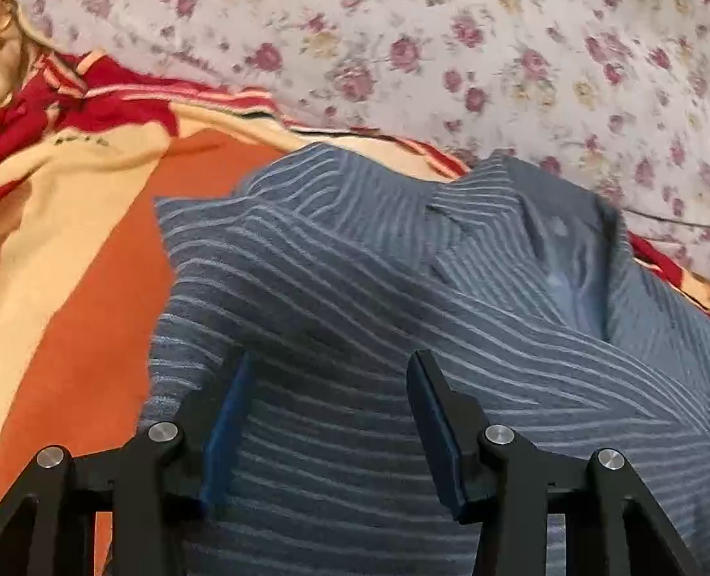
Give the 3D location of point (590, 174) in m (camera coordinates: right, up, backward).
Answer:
(0.220, 0.101, -0.308)

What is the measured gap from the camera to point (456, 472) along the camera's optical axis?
73mm

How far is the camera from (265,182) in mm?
181

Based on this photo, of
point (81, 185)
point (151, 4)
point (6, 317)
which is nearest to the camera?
point (6, 317)

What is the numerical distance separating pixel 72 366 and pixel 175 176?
0.438ft

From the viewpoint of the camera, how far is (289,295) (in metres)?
0.135

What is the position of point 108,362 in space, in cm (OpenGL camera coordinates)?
(-9.8, -3.1, -13.4)

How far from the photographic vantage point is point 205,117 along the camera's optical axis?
25.7 centimetres

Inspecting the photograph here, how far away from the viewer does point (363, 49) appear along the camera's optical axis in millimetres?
272

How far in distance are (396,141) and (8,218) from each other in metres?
0.281

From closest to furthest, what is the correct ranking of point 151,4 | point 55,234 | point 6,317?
point 6,317
point 55,234
point 151,4

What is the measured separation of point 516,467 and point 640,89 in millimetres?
402

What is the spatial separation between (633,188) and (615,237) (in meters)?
0.098

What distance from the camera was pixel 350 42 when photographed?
10.63 inches

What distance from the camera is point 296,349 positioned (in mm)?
127

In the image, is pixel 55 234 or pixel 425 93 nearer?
pixel 55 234

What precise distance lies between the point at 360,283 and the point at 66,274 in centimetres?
13.9

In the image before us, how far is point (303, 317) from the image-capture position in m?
0.132

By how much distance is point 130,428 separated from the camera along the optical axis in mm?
121

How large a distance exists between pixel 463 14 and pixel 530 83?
8.1 cm

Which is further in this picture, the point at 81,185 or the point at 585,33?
the point at 585,33

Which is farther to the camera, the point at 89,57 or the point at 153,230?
the point at 89,57

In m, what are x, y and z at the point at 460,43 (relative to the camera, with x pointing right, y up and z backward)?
(0.089, 0.197, -0.269)
